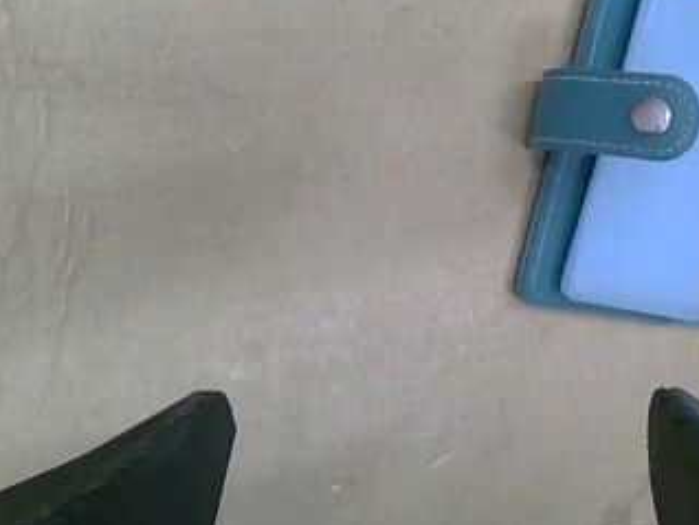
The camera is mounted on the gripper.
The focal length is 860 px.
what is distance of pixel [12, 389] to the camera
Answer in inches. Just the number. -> 8.0
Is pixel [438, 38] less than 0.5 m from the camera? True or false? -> True
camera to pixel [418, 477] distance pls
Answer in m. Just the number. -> 0.246
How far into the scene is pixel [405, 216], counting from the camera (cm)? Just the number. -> 22.7
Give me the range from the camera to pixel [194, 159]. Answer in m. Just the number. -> 0.206
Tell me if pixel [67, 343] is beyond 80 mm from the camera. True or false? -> True
